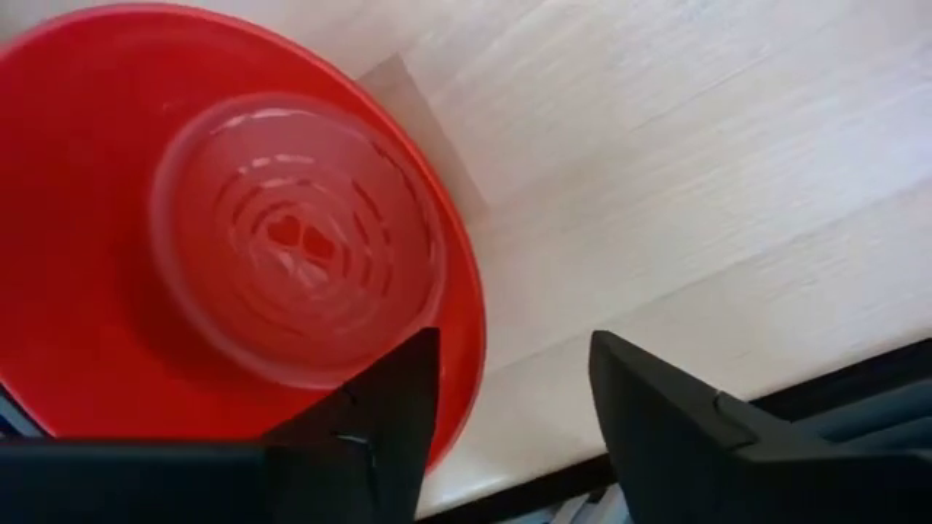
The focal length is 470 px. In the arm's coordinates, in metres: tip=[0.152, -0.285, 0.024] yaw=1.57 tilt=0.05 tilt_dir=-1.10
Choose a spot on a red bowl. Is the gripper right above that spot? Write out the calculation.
Red bowl: at (102, 204)
Going straight down, the gripper lands at: (509, 283)
Offset right in the picture ≈ -0.107 m
Offset up in the picture ≈ 0.030 m
Picture right, in the arm's axes = (cos(yaw), sin(yaw)) = (cos(1.57), sin(1.57)) = (0.001, 1.000)
Picture up, in the arm's axes = (-sin(yaw), cos(yaw)) = (-1.000, 0.001)
Move = offset right * picture right + offset up * picture up = -0.107 * (0.001, 1.000) + 0.030 * (-1.000, 0.001) = (-0.030, -0.107) m
Goal = tip + move = (0.152, -0.285) + (-0.030, -0.107) = (0.122, -0.392) m
Length of the move = sqrt((-0.030)^2 + (-0.107)^2) = 0.111 m
Lined up (within 0.02 m)? 0.111 >= 0.02, so no
